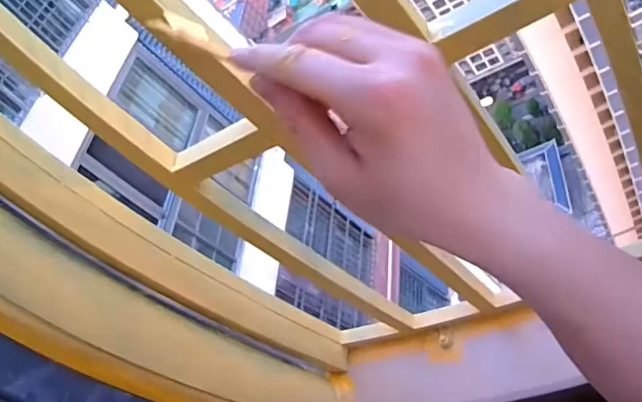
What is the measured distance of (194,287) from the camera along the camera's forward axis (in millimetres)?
562

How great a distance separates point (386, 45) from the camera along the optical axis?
211 mm

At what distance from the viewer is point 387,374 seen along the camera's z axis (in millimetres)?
676

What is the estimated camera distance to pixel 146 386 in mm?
460

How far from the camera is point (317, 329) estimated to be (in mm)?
723

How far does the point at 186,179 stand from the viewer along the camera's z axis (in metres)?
0.43
